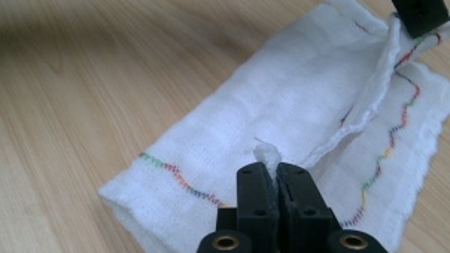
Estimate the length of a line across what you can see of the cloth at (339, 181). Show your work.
Real span ≈ 15.8 cm
Opposite edges: (240, 69), (397, 246)
Apparent span = √((397 − 240)² + (246 − 69)²) = 237 px
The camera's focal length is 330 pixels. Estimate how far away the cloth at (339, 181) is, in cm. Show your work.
Depth = focal length × real span ÷ apparent span = 330 × 15.8 ÷ 237 = 22.0 cm
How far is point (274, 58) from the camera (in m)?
0.248
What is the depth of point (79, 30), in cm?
24.8
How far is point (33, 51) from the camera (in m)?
0.230
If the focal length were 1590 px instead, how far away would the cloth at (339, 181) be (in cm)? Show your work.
Depth = focal length × real span ÷ apparent span = 1590 × 15.8 ÷ 237 = 106.0 cm
